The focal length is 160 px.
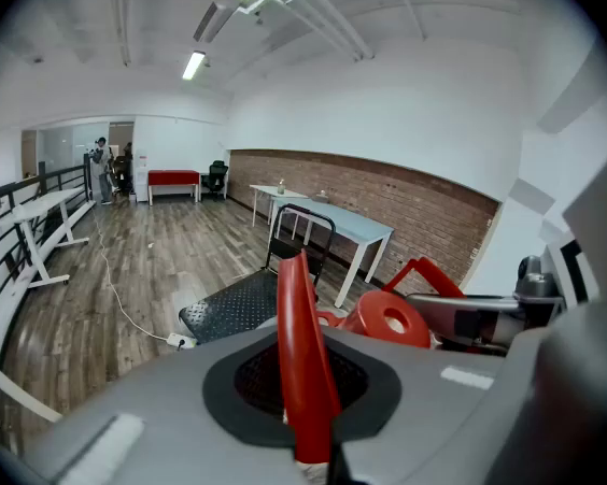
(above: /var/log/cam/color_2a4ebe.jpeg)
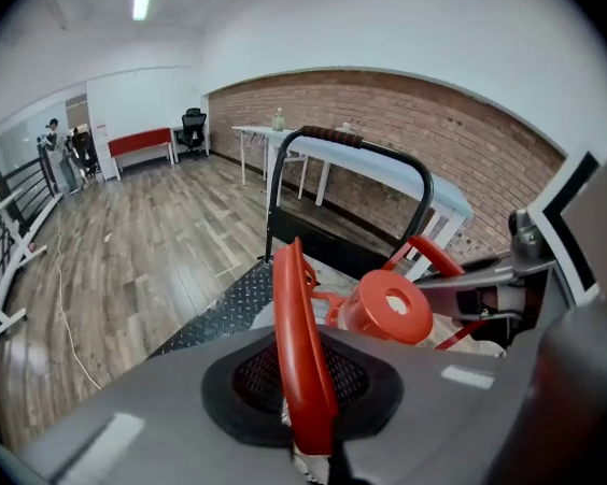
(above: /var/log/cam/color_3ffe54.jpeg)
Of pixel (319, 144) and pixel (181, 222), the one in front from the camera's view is pixel (319, 144).
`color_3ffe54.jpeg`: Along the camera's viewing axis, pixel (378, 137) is 1.15m out.
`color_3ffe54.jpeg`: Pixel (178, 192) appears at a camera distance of 1.62m.
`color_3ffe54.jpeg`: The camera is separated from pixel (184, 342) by 0.46m.
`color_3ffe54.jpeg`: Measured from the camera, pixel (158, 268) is 0.84m away.
